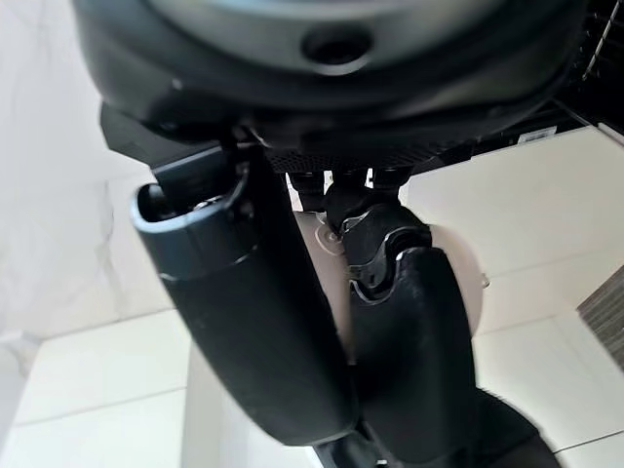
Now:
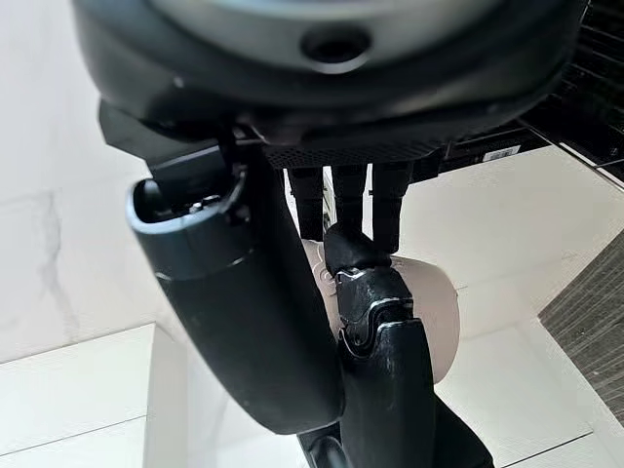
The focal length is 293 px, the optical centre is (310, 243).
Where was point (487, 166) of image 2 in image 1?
[520, 149]
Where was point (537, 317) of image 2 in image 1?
[576, 310]
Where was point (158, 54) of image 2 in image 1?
on the gripper
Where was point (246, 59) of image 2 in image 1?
on the gripper
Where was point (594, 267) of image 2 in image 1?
out of view
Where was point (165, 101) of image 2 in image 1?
on the gripper
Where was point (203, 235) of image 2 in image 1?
on the gripper
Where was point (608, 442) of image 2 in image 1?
out of view
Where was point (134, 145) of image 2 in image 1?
on the gripper
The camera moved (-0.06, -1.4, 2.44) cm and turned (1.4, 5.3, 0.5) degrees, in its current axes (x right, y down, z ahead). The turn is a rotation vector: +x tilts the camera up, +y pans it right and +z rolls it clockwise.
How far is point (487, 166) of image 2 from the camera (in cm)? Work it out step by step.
Match in image 1: (520, 149)
Lens distortion: small
Corrected for the turn = (520, 149) rotated by (-1.4, -5.3, -0.5) degrees = (479, 160)
Shift in x = 479 - 487 = -8 px, too small to triangulate
Estimated depth ≈ 46.1 cm
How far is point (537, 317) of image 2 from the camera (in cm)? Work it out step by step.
Match in image 1: (576, 310)
Lens distortion: small
Corrected for the turn = (576, 310) rotated by (-1.4, -5.3, -0.5) degrees = (532, 310)
Shift in y = 310 - 317 = -7 px, too small to triangulate
Estimated depth ≈ 104.0 cm
